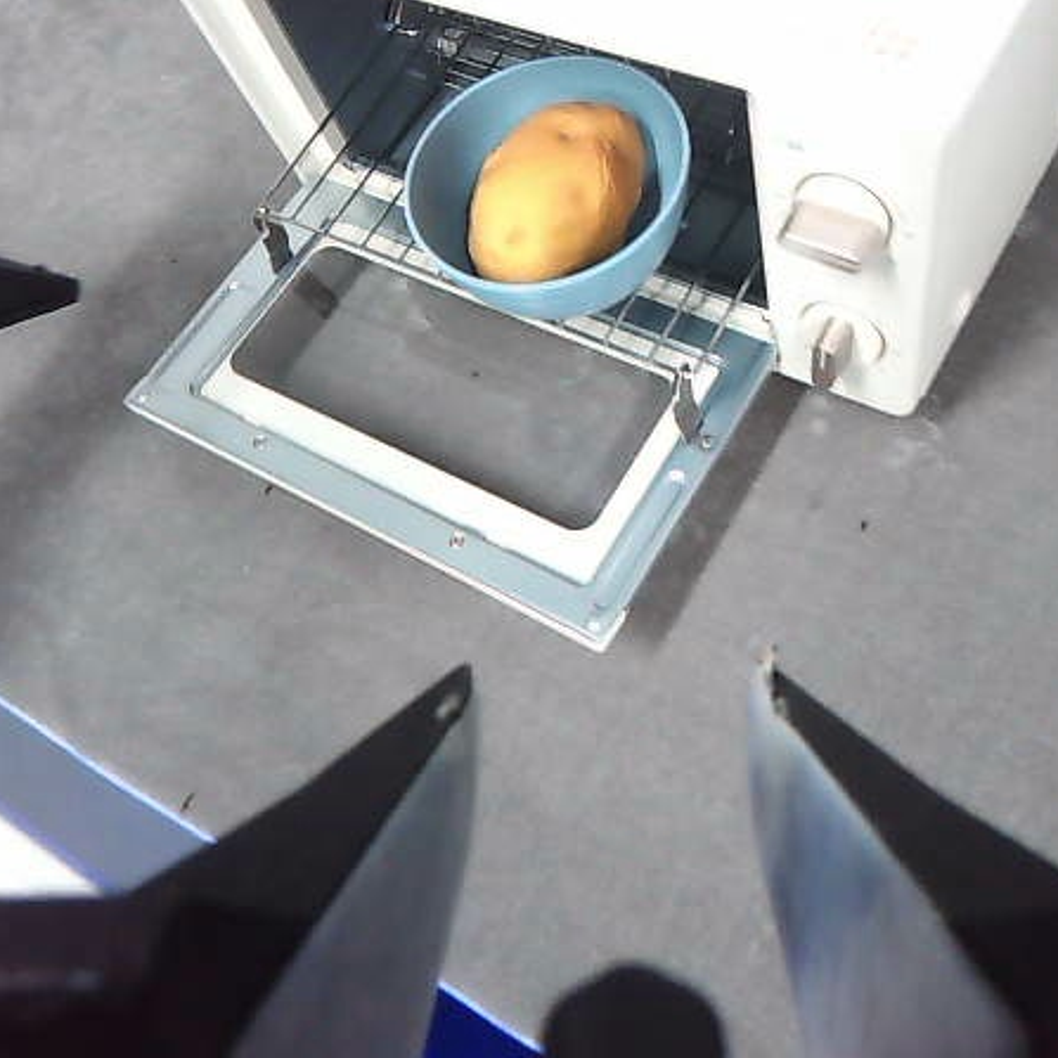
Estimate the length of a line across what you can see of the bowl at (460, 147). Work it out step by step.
True size ≈ 10.5 cm
Edges: (545, 57), (545, 320)
Size in the image = 320 − 57 = 263 px
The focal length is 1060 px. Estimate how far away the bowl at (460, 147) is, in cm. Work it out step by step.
Distance = focal length × true size ÷ size in the image = 1060 × 10.5 ÷ 263 = 42.3 cm
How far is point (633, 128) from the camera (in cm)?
42.0
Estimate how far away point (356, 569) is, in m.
0.53
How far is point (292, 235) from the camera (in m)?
0.63
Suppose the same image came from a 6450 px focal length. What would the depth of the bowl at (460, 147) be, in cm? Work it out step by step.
Distance = focal length × true size ÷ size in the image = 6450 × 10.5 ÷ 263 = 257.5 cm
